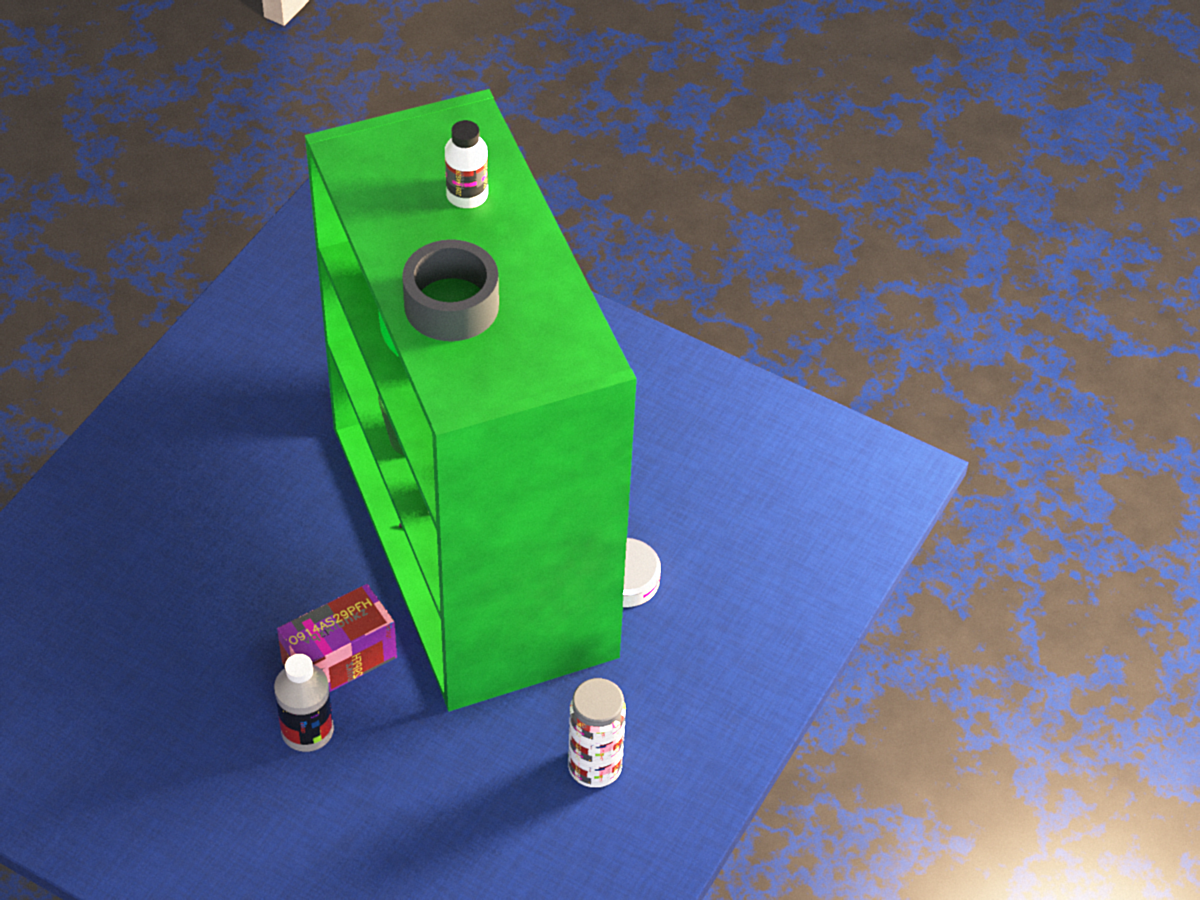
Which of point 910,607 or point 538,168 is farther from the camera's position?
point 538,168

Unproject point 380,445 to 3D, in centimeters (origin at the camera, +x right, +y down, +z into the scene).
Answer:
(-26.0, -0.5, 287.6)

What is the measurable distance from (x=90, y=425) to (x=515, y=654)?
2.243ft

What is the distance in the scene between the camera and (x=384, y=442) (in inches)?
113.33

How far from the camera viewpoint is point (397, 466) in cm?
285.7

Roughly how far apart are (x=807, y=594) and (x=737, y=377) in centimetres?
35.2

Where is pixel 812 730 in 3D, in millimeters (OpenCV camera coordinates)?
(319, 421, 3639)

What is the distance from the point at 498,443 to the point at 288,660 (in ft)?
1.399

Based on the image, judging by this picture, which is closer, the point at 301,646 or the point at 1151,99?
the point at 301,646

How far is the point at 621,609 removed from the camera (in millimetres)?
2839

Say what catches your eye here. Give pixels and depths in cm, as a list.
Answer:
- bottle (466, 165): 259.2 cm

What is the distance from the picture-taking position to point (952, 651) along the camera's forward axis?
12.246 feet

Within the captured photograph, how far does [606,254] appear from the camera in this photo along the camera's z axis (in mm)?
4218

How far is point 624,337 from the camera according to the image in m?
3.233

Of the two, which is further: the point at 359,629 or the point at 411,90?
the point at 411,90

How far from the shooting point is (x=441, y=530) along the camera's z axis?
2581mm

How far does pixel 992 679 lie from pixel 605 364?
140.0 centimetres

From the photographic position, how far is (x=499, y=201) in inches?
104.40
